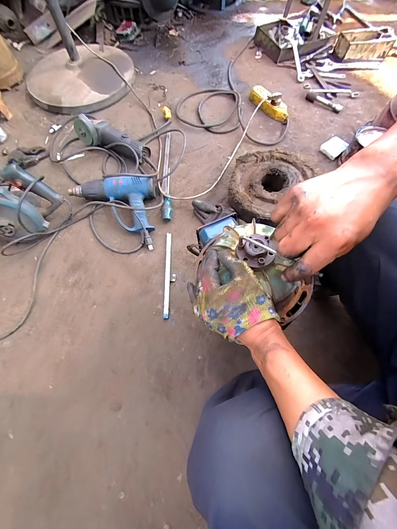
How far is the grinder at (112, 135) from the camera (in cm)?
79.8
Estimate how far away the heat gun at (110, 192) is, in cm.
69.9
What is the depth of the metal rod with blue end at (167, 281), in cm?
64.9
